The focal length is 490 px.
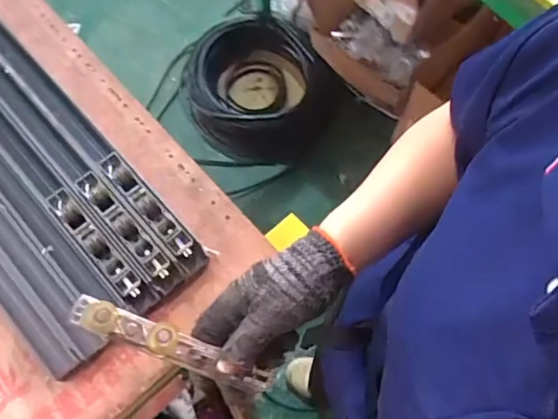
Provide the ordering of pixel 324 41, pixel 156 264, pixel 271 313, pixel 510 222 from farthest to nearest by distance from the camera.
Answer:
pixel 324 41 → pixel 156 264 → pixel 271 313 → pixel 510 222

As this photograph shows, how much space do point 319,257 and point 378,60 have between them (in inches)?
48.08

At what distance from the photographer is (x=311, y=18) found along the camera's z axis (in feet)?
5.007

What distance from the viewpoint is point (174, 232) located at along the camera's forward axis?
0.448 meters

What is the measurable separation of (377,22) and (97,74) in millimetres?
1138

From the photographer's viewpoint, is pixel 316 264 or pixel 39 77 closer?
pixel 316 264

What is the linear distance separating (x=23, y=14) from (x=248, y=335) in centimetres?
45.4

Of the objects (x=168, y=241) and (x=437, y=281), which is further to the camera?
(x=168, y=241)

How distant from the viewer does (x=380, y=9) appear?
4.733 ft

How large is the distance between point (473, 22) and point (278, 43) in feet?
1.986

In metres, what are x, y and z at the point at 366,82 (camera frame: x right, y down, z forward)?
(0.257, -0.372, 1.446)

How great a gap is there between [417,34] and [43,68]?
1173 millimetres

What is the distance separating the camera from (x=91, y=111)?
511mm

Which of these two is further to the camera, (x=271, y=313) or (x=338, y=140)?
(x=338, y=140)

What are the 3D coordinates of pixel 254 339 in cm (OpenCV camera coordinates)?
(-1.7, 9.4, 35.6)

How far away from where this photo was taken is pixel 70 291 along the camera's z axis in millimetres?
435

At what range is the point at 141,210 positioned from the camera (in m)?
0.450

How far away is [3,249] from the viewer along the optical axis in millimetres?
444

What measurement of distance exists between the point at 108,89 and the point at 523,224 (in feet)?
1.471

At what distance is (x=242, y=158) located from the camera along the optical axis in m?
1.483

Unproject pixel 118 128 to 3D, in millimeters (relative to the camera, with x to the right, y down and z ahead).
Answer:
(-167, -84, 512)

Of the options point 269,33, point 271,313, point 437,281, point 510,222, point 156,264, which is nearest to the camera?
point 510,222

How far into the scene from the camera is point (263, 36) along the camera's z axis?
159.1cm
